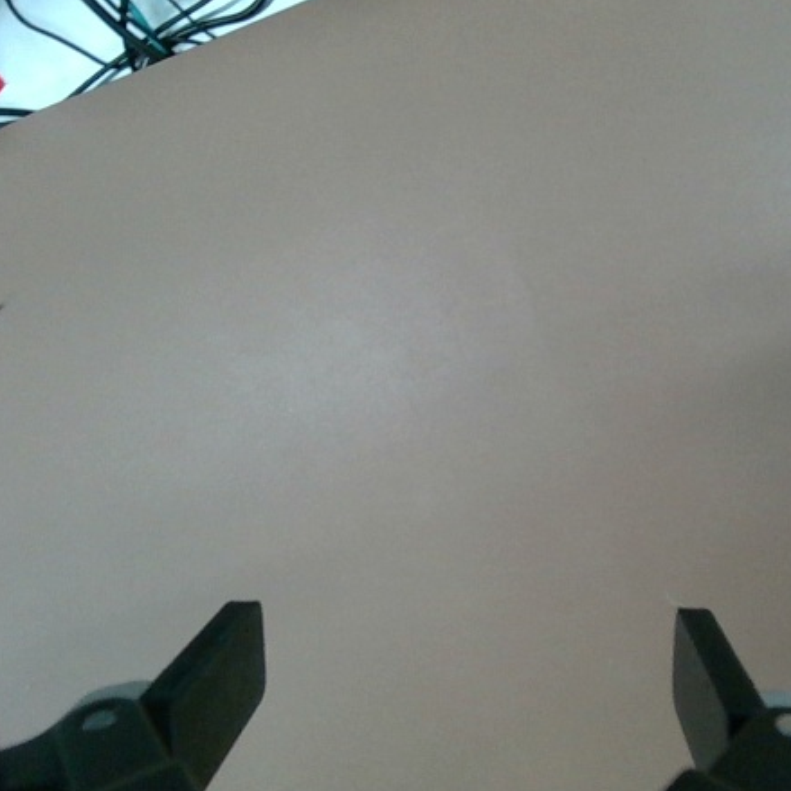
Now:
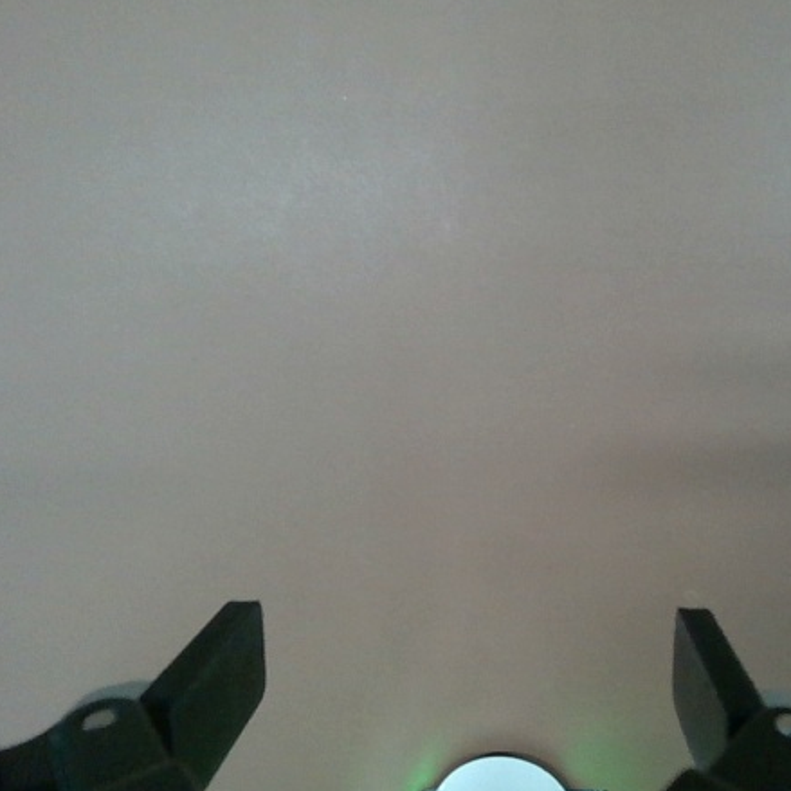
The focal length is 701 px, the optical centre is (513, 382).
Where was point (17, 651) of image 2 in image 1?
out of view
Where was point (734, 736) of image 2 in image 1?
on the gripper
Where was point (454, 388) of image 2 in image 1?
[479, 656]
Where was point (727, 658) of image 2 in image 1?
on the gripper
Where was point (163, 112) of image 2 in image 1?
[134, 472]
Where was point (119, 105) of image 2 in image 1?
[95, 477]
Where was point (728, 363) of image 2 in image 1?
[751, 557]
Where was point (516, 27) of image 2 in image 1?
[430, 299]
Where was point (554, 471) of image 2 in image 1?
[606, 714]
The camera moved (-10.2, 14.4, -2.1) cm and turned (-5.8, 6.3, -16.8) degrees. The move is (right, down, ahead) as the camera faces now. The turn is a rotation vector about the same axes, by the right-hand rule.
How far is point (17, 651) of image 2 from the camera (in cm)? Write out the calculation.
Same point in image 1: out of view, so can't triangulate
Depth ≈ 70.3 cm
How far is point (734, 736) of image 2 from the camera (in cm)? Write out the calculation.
Same point in image 1: it moves with the camera, so can't triangulate
Depth ≈ 10.8 cm
